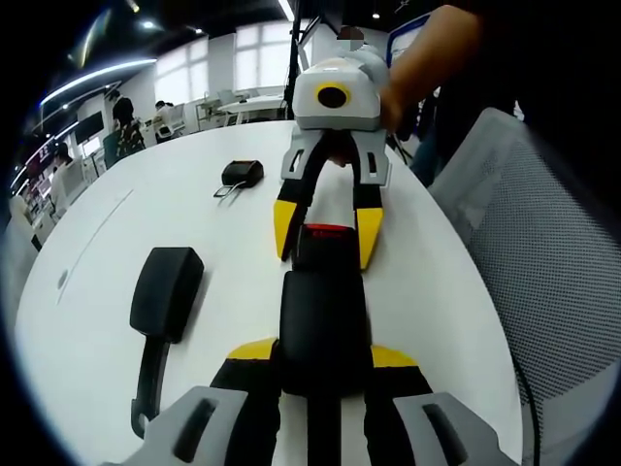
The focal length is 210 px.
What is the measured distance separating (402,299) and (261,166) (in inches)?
9.77

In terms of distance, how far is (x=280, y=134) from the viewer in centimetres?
46.0

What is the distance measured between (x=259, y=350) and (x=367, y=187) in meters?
0.140

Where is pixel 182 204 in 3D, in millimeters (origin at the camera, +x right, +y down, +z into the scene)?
(-194, -64, 234)

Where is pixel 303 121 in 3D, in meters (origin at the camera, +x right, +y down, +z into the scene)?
(-0.018, -0.121, 0.166)

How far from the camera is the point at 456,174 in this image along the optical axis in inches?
9.68

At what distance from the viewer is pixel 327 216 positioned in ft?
0.716

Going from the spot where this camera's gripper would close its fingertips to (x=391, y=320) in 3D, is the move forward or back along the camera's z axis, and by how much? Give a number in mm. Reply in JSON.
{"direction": "forward", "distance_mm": 22}

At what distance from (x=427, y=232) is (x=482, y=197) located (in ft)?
0.363

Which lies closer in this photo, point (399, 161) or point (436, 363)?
point (436, 363)

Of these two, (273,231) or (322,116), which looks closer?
(322,116)

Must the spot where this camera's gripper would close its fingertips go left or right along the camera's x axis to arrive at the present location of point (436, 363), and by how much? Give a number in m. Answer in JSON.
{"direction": "right", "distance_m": 0.076}

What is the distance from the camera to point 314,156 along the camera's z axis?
181 millimetres

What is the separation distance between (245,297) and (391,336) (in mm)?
110

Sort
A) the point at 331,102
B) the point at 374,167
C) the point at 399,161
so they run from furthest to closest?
the point at 399,161, the point at 374,167, the point at 331,102

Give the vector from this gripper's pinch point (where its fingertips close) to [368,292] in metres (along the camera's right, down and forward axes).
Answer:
(0.032, -0.026, 0.038)

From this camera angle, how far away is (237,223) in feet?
0.674

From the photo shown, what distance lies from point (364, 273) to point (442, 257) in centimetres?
8.9

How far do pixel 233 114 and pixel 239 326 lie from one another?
233.5 cm

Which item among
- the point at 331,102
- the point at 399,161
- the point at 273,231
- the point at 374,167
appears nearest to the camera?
the point at 331,102

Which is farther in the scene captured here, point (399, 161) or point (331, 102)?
point (399, 161)

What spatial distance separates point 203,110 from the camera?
277.6 cm

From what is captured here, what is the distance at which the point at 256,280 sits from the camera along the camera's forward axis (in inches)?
6.20

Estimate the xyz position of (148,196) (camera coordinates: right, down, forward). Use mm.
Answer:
(-305, -95, 258)

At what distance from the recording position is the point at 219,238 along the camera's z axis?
0.619 ft

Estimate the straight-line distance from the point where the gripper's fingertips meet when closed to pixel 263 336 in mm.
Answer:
44

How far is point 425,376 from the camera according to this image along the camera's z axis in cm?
10.6
